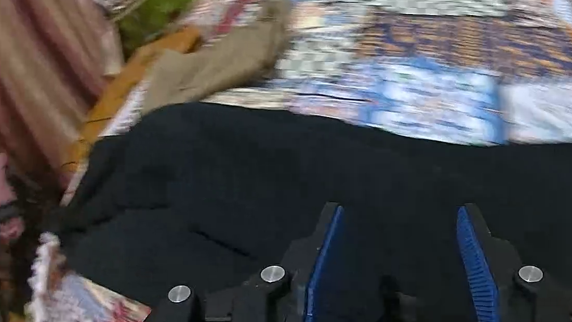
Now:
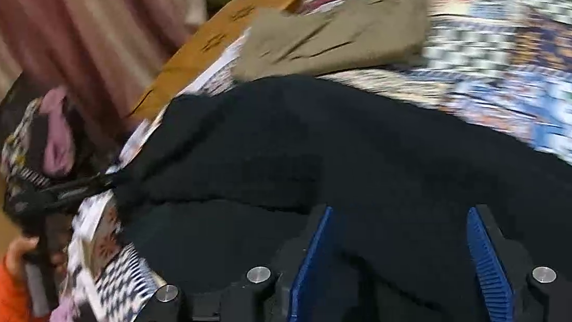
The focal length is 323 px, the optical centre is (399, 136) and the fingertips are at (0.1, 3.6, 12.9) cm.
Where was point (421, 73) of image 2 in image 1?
[274, 83]
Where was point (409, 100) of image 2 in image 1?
[262, 107]
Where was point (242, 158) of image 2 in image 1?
[142, 179]
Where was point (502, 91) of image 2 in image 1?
[342, 85]
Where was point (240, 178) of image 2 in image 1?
[141, 196]
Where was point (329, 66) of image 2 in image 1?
[207, 91]
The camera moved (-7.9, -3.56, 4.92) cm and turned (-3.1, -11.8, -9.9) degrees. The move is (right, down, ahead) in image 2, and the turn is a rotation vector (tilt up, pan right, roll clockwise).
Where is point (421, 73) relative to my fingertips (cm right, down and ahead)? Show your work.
In image 1: (274, 83)
Lens distortion: too large to triangulate
Depth ≈ 33.3 cm
Right of the camera ≈ 2.3 cm
Down from the camera ≈ -6.7 cm
Offset = (right, down, depth) - fingertips = (2.3, -6.7, 33.3) - (0.1, 3.6, 12.9) = (2.2, -10.3, 20.4) cm
Between the fingers? no
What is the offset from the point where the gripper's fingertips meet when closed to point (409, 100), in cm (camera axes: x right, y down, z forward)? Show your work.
In image 1: (262, 107)
Lens distortion: too large to triangulate
Depth ≈ 29.5 cm
Right of the camera = (x - centre x) × depth / focal length = (409 - 399) × 29.5 / 323 = 0.9 cm
Down from the camera = (y - centre y) × depth / focal length = (100 - 136) × 29.5 / 323 = -3.3 cm
Offset = (right, down, depth) - fingertips = (0.9, -3.3, 29.5) - (0.1, 3.6, 12.9) = (0.8, -6.9, 16.6) cm
Between the fingers? no
